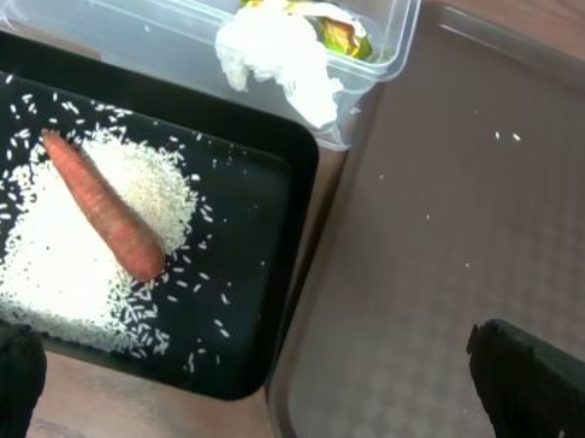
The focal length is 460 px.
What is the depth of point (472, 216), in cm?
36.5
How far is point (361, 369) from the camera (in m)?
0.309
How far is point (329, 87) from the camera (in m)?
0.324
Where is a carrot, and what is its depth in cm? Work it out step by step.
Location: (126, 233)
Edge pixels: (85, 214), (116, 191)
Apparent size = sqrt((116 - 85)**2 + (214 - 191)**2) = 39 px
Real size ~ 2.4 cm
Depth = focal length * real size / apparent size = 460 * 2.4 / 39 = 28.3 cm
